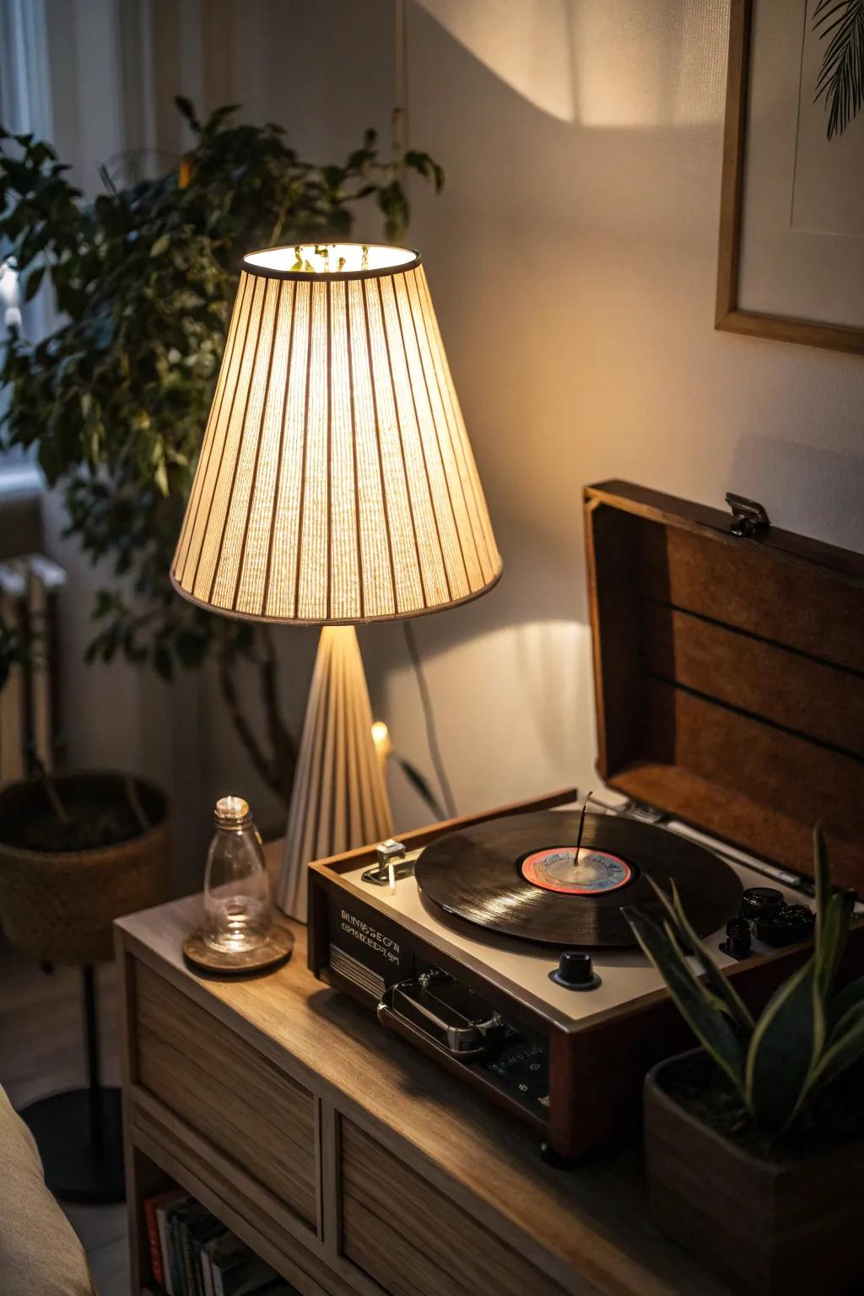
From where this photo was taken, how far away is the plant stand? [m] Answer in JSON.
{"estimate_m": 2.81}

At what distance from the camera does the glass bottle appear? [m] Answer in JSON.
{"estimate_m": 2.20}

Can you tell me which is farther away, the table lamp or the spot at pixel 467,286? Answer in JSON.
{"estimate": "spot at pixel 467,286"}

